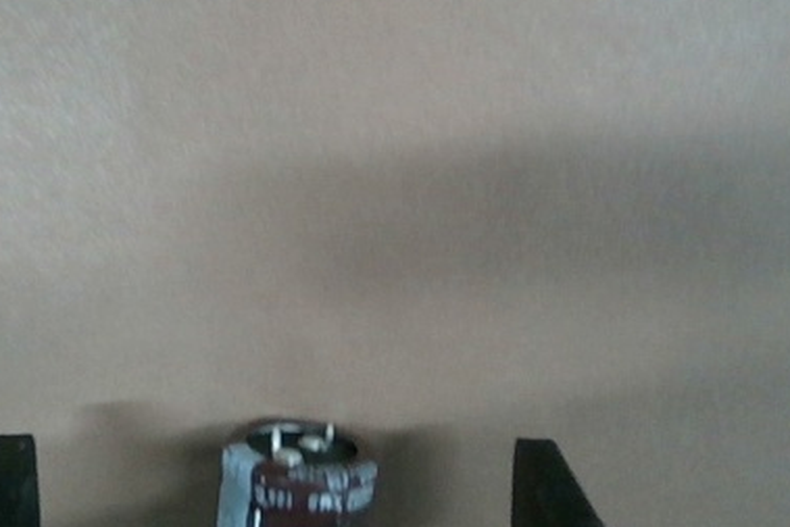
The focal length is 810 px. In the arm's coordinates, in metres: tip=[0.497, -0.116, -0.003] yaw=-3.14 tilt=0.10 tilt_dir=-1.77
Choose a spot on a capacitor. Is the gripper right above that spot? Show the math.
Capacitor: pixel (299, 480)
Where the gripper would land: (274, 482)
Gap right in the image ≈ 0.006 m
Gap up in the image ≈ 0.008 m
Image right, in the arm's axes = (cos(yaw), sin(yaw)) = (cos(-3.14), sin(-3.14)) = (-1.000, -0.002)
Image up, in the arm's axes = (-sin(yaw), cos(yaw)) = (0.002, -1.000)
Move = gap right × image right + gap up × image up = 0.006 × (-1.000, -0.002) + 0.008 × (0.002, -1.000) = (-0.006, -0.008) m
Goal = tip + move = (0.497, -0.116) + (-0.006, -0.008) = (0.491, -0.124) m
Length of the move = √((-0.006)² + (-0.008)²) = 0.010 m
Lined up (within 0.02 m)? 0.010 < 0.02, so yes
